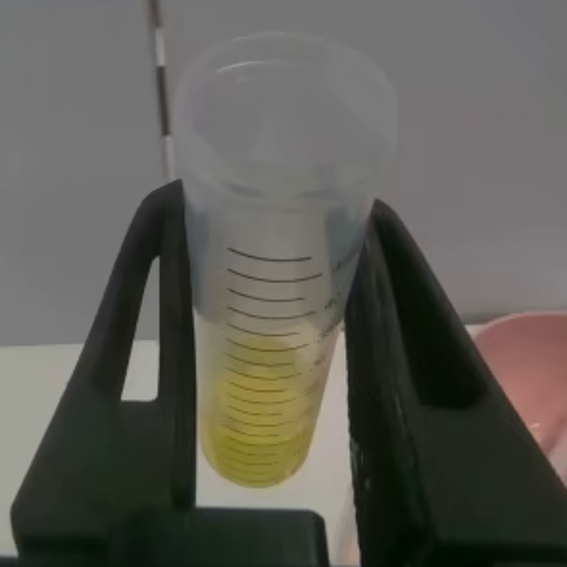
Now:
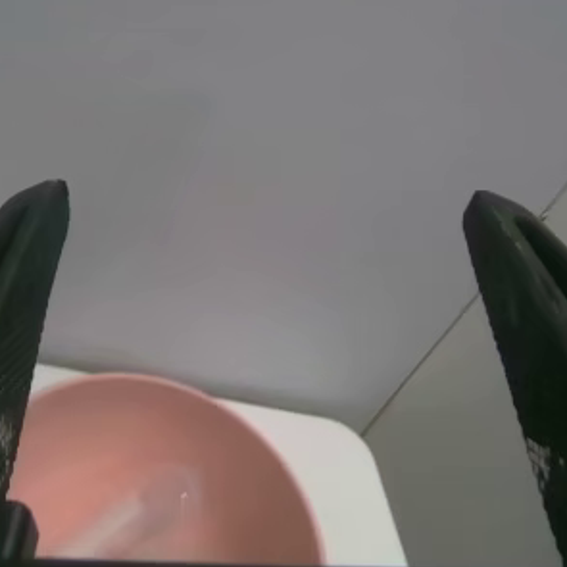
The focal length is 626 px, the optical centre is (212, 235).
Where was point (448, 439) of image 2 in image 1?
out of view
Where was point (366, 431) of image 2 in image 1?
out of view
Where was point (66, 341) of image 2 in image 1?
hidden
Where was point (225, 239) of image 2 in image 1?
[561, 187]
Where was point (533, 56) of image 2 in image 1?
out of view
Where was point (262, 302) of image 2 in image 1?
out of view
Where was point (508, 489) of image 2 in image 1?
out of view
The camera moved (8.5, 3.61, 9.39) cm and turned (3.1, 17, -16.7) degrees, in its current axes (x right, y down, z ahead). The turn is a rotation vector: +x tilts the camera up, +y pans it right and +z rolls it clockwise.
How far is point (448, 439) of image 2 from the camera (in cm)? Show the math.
In image 1: out of view, so can't triangulate
Depth ≈ 45.6 cm
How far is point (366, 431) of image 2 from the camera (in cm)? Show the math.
In image 1: out of view, so can't triangulate
Depth ≈ 45.2 cm
